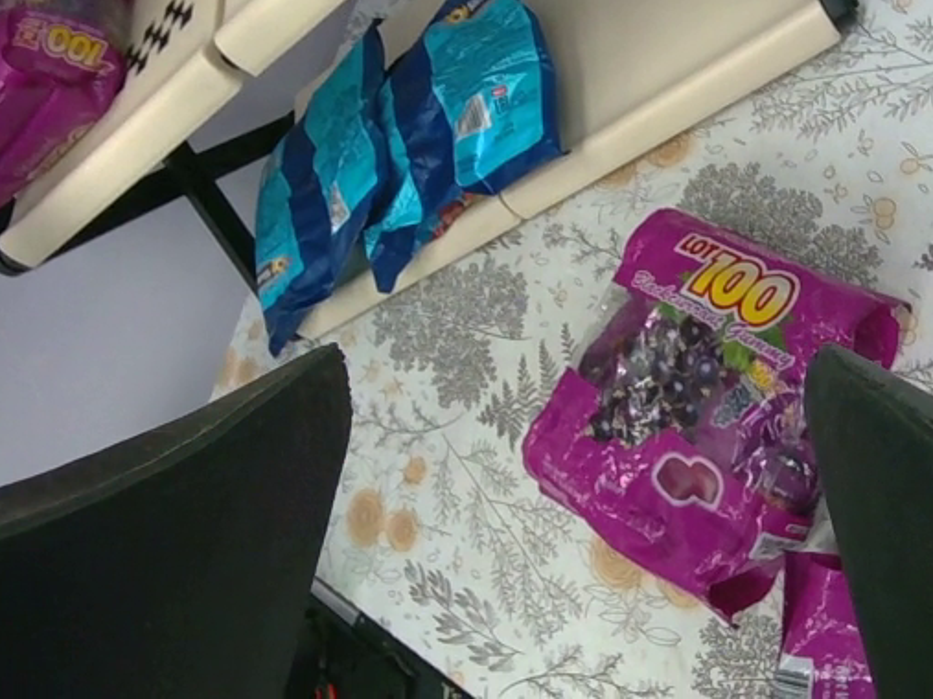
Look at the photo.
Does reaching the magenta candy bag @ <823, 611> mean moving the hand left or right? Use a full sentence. To center on the magenta candy bag @ <823, 611>, the arm must translate right.
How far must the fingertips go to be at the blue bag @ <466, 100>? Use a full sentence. Distance from the claw tips to the blue bag @ <466, 100> is estimated at 0.380 m.
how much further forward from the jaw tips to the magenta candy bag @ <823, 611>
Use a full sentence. Moving straight along its axis, the tool tip reaches the level of the magenta candy bag @ <823, 611> after 0.013 m.
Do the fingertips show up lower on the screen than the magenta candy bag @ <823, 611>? No.
